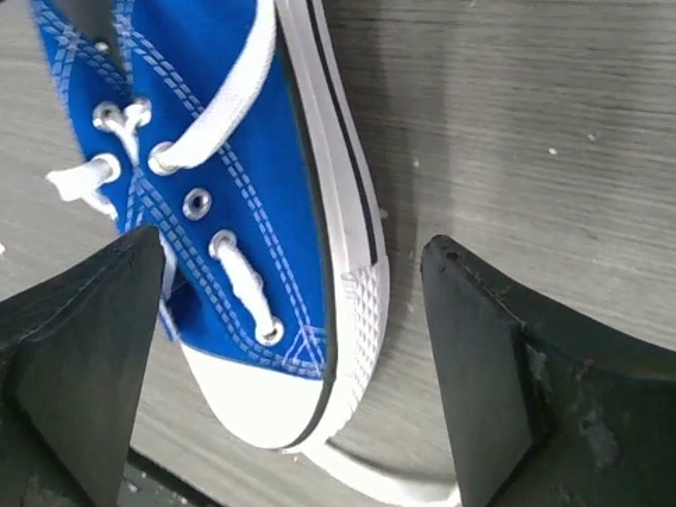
If the photo were rotated a quarter turn counterclockwise, would the metal eyelet @ (197,201) end up nearer the bottom or top?
A. bottom
B. top

A.

Suppose a fan blew on the metal eyelet @ (197,201) from the side that faces the centre of the picture. Which way would it get pushed, right or left?
A. left
B. right

A.

